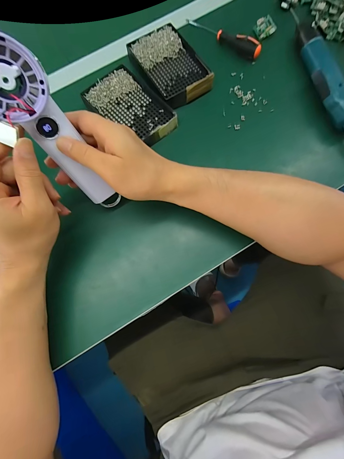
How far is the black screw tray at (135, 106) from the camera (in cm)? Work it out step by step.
Edge pixels: (98, 80), (163, 138)
Physical size across the line of sight ≈ 13.9 cm
Size in pixels = √((163 - 98)² + (138 - 80)²) = 87 px
Focal length ≈ 220 px
Depth = focal length · physical size / size in pixels = 220 · 13.9 / 87 = 35.1 cm
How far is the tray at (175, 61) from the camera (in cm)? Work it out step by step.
Edge pixels: (145, 35), (197, 98)
Physical size across the line of sight ≈ 13.6 cm
Size in pixels = √((197 - 145)² + (98 - 35)²) = 82 px
Depth = focal length · physical size / size in pixels = 220 · 13.6 / 82 = 36.5 cm
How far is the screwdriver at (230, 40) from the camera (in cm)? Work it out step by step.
Edge pixels: (187, 19), (255, 59)
Physical size across the line of sight ≈ 13.6 cm
Size in pixels = √((255 - 187)² + (59 - 19)²) = 79 px
Depth = focal length · physical size / size in pixels = 220 · 13.6 / 79 = 37.9 cm
